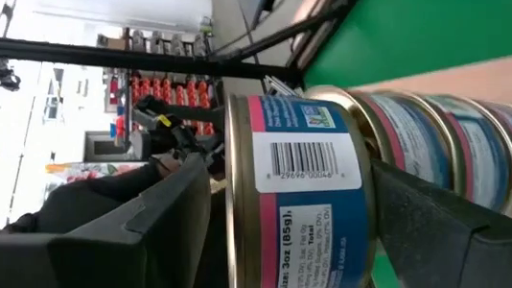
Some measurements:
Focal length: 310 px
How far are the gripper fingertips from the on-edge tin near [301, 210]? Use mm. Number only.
23
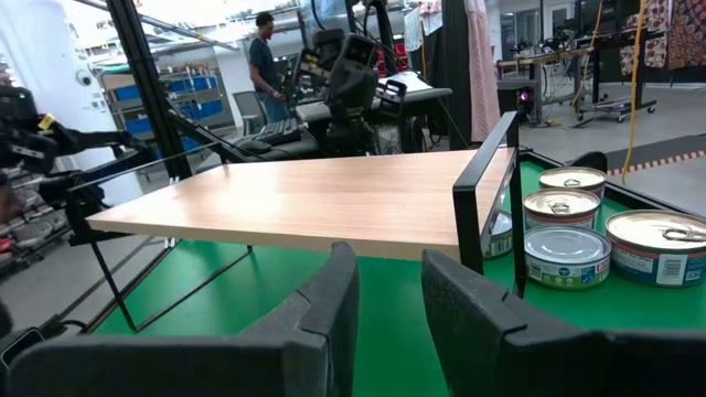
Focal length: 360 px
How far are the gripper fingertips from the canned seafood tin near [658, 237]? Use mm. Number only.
360
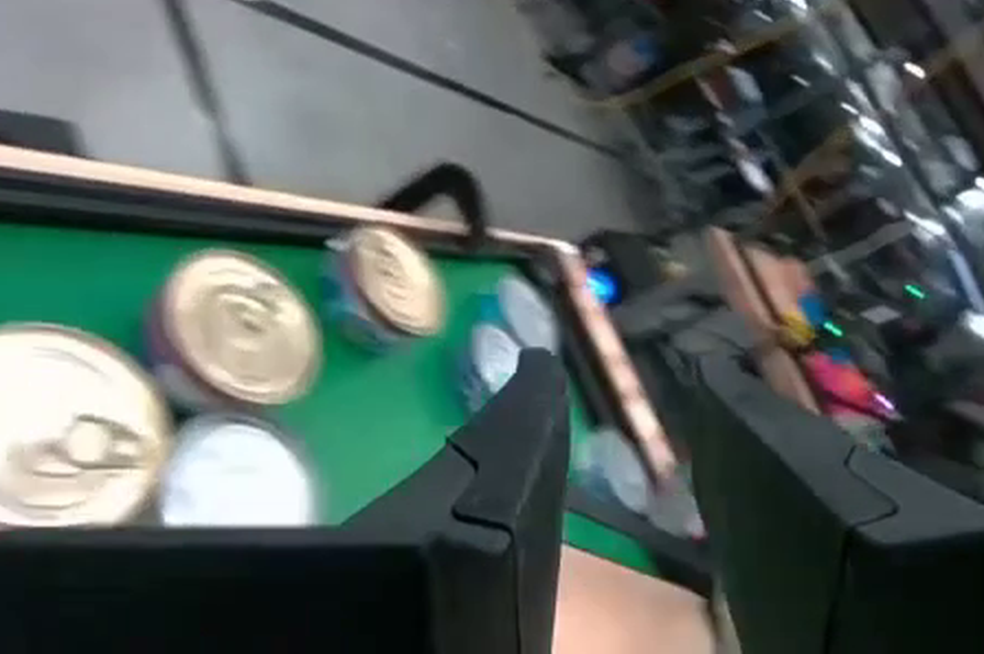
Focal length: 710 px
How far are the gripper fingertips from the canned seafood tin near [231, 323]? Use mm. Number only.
311
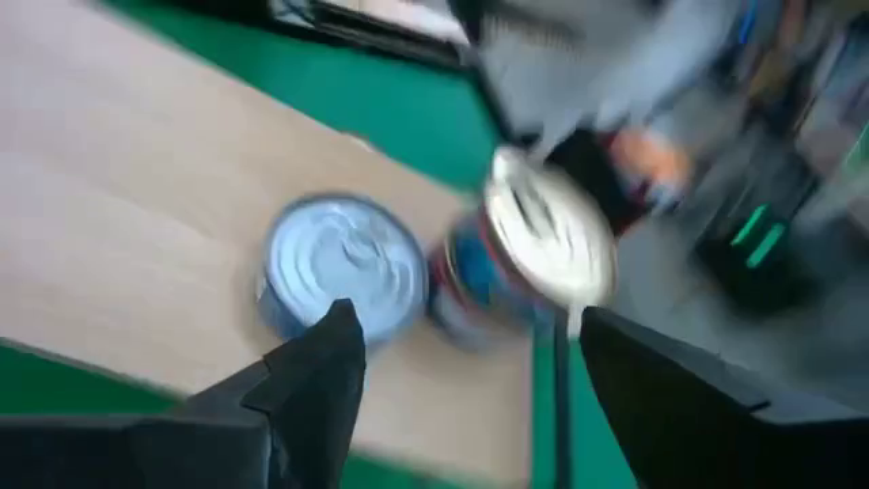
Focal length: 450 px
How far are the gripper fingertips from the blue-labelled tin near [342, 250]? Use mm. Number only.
132
